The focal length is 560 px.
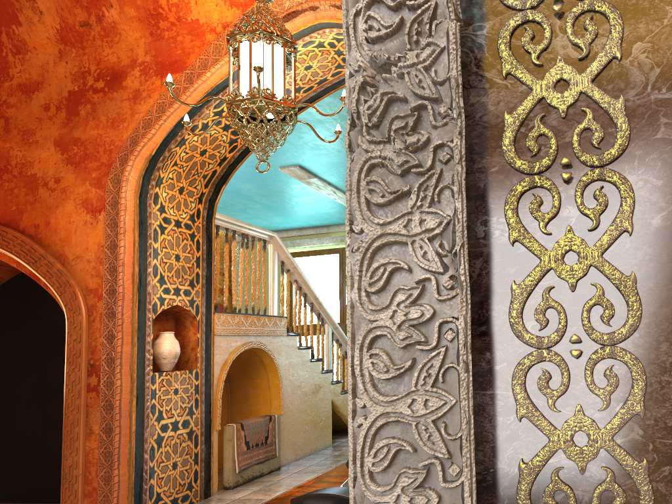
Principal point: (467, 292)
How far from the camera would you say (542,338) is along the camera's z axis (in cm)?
107

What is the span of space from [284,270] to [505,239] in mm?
7381

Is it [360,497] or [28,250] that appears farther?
[28,250]

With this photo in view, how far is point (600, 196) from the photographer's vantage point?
42.3 inches

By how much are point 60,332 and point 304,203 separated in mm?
5568

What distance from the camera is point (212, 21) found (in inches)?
199

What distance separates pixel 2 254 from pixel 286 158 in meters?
3.92

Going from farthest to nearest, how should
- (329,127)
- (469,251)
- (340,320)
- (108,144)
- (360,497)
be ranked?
(340,320) → (329,127) → (108,144) → (469,251) → (360,497)

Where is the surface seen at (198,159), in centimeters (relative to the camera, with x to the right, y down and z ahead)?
(-280, -136, 571)

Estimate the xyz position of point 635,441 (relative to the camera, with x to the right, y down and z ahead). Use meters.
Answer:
(0.31, 0.27, 1.03)

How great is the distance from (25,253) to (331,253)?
806 centimetres

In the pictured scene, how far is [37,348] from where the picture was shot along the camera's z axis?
245 inches

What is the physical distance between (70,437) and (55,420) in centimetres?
141

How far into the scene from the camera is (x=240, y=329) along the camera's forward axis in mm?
6596

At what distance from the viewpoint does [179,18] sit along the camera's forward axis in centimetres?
509

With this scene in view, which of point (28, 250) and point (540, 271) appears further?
point (28, 250)

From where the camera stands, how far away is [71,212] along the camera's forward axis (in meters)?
5.28

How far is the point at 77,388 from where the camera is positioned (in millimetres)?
5060

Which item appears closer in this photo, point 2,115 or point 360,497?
point 360,497

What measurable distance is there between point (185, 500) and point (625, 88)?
5.99 metres

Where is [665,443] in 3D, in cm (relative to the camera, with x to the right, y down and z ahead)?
(36, 28, 102)

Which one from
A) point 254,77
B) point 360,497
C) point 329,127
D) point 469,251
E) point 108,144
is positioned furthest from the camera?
point 329,127

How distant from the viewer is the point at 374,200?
1.06 meters
